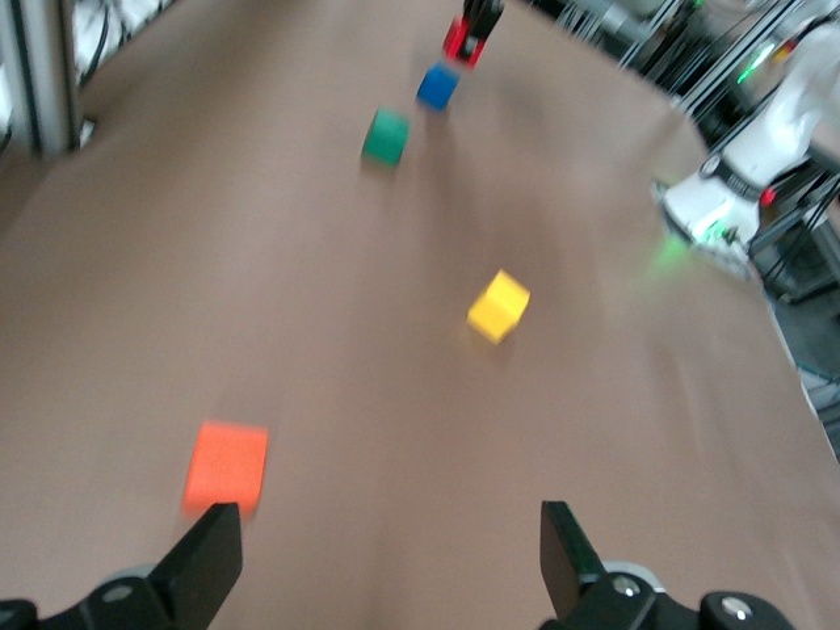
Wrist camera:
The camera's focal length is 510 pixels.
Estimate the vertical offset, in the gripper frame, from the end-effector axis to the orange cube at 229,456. 5.8 cm down
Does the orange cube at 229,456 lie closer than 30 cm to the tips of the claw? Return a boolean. true
